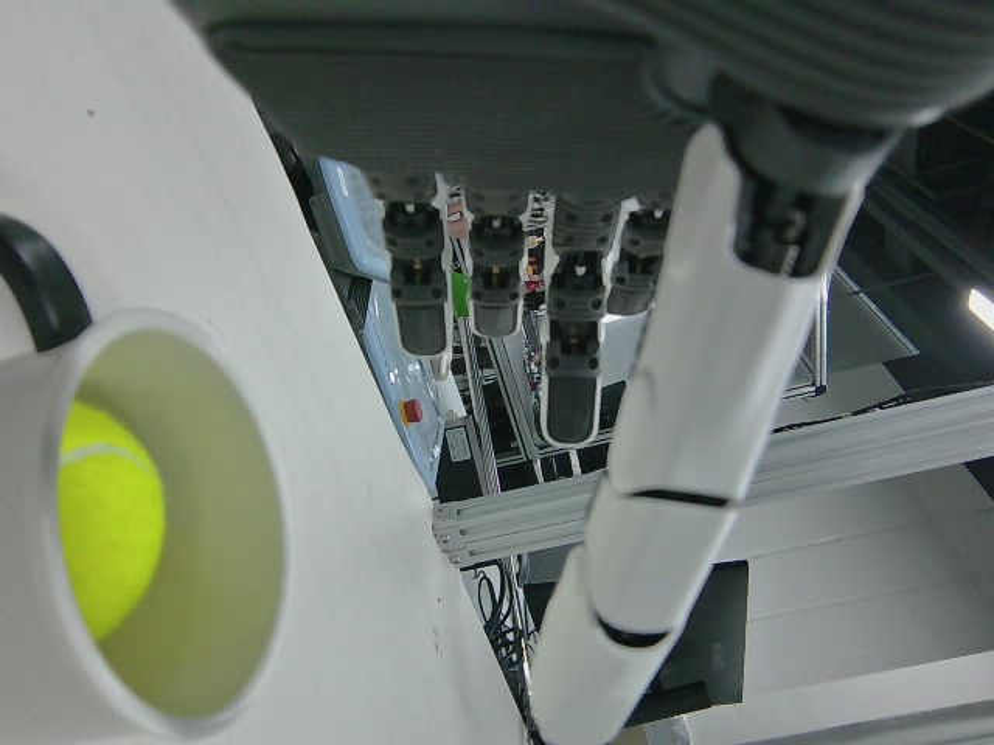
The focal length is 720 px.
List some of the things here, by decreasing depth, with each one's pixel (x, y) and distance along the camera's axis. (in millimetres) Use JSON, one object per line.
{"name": "black curved object", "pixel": [52, 303], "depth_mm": 251}
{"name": "yellow tennis ball", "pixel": [112, 516], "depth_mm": 172}

